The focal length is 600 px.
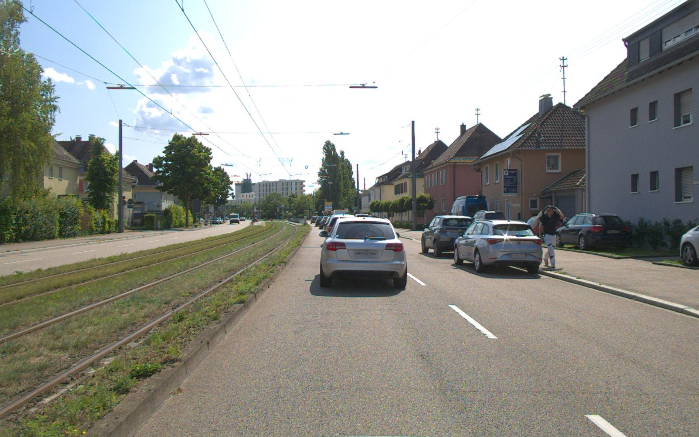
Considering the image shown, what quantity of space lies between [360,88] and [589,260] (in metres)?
19.7

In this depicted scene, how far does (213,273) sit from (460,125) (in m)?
59.9

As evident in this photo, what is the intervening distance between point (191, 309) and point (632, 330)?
6.35 metres

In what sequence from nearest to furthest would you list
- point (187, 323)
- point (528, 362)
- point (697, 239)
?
1. point (528, 362)
2. point (187, 323)
3. point (697, 239)

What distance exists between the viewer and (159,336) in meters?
7.03

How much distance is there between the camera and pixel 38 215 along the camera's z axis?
41.1 m

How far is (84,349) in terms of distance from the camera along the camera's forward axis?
21.4 ft

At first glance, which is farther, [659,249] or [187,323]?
[659,249]

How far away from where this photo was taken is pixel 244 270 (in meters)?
15.9

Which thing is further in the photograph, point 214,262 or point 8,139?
point 8,139

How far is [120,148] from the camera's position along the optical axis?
5911 centimetres

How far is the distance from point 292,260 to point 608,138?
17140 mm

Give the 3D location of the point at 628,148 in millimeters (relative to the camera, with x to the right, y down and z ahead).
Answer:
(12404, -2944, 26398)

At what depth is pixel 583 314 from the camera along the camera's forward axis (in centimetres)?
961

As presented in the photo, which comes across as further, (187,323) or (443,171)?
(443,171)

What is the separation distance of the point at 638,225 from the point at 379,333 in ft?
69.2

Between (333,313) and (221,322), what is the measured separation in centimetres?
225

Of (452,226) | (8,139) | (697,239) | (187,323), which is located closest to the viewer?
(187,323)

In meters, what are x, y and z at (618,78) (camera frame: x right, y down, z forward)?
(12.58, -6.26, 27.78)

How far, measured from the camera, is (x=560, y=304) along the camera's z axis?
10636 mm

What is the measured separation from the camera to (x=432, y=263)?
19.9 meters

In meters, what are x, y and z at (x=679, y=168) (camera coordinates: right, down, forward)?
(12.74, -1.84, 22.92)

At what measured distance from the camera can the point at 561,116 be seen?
42729 mm
